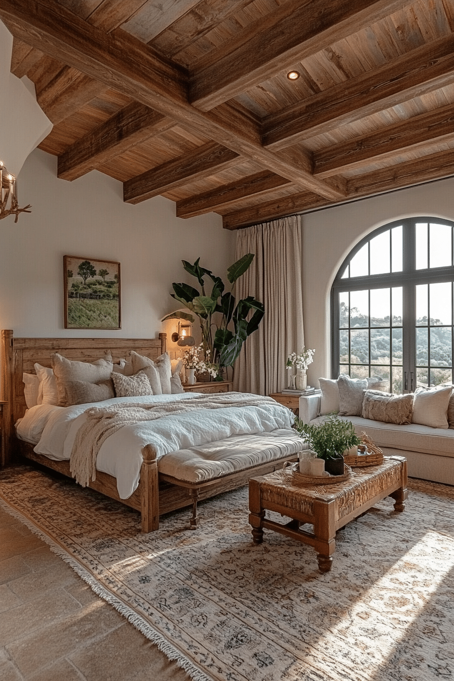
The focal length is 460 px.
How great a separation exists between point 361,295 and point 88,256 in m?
3.39

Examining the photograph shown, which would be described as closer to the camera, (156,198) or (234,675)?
(234,675)

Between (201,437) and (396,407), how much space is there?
2.06m

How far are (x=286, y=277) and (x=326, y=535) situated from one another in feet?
14.1

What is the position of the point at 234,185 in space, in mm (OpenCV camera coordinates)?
(98, -1930, 5703)

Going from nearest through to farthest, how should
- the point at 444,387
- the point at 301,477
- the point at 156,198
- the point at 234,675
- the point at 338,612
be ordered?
the point at 234,675, the point at 338,612, the point at 301,477, the point at 444,387, the point at 156,198

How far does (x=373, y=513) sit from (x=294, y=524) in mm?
824

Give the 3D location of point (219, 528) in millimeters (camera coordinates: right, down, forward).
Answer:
(-50, 1269, 3094)

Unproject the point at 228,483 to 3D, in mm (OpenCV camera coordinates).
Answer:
(13, 1050, 3367)

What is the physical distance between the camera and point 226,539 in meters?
2.92

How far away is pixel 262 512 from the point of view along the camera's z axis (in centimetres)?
282

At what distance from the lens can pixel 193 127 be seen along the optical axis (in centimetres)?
372

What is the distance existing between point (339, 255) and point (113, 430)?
3.76m

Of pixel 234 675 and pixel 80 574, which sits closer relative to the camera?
pixel 234 675

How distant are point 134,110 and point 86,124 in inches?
27.8

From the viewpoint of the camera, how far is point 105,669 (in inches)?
70.0

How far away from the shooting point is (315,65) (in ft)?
10.7

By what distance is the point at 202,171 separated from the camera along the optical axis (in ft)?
15.8

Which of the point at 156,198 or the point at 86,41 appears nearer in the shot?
the point at 86,41

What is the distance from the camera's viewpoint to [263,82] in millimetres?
3236

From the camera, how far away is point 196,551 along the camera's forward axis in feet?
9.06

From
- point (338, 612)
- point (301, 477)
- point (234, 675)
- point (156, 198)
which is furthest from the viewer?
point (156, 198)

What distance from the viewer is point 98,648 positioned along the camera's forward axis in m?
1.89
